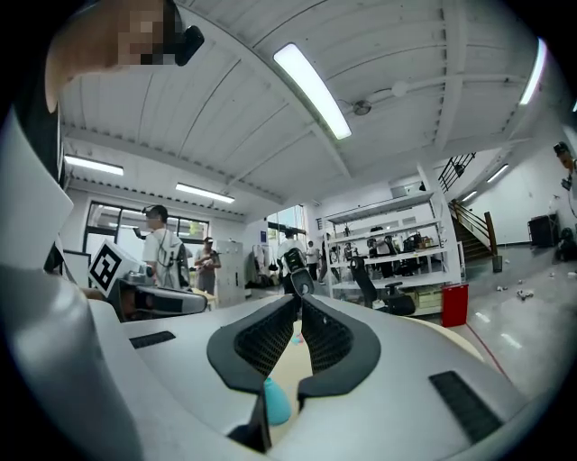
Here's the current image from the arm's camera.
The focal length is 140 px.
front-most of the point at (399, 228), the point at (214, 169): point at (399, 228)
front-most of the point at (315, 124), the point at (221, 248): point at (315, 124)
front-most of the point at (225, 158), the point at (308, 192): point at (225, 158)
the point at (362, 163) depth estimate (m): 2.42
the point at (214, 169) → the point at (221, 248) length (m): 2.17
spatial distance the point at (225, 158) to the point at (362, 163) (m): 2.57
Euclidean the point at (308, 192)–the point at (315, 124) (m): 1.93
